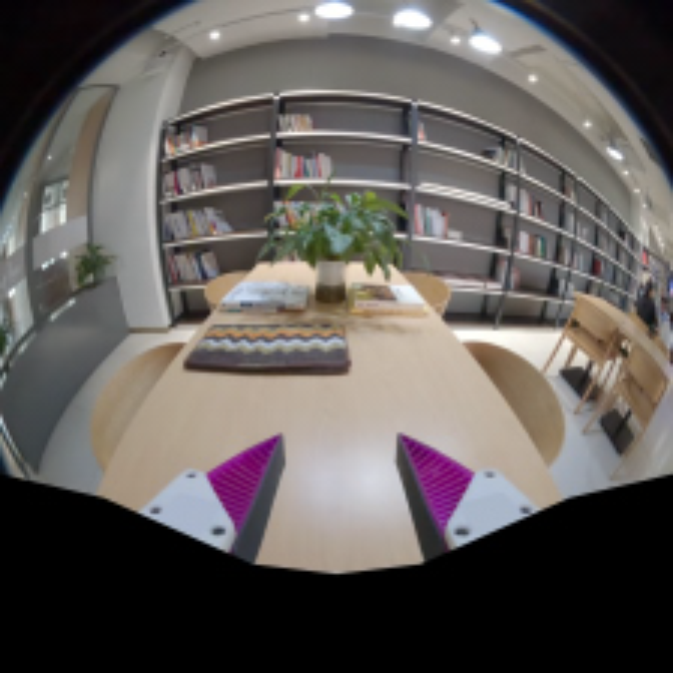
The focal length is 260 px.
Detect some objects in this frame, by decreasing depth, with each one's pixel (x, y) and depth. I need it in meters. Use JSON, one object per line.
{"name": "black metal bookshelf", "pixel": [536, 229], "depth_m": 2.043}
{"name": "book", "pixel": [208, 175], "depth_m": 1.716}
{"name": "wooden chair", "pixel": [434, 289], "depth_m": 1.121}
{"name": "wooden chair", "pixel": [217, 289], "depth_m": 1.087}
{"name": "book", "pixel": [244, 295], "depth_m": 0.751}
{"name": "book", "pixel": [362, 295], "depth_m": 0.749}
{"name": "green potted plant", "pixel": [328, 232], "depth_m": 0.582}
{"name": "book", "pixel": [223, 347], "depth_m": 0.530}
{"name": "wooden chair", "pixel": [530, 395], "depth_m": 0.497}

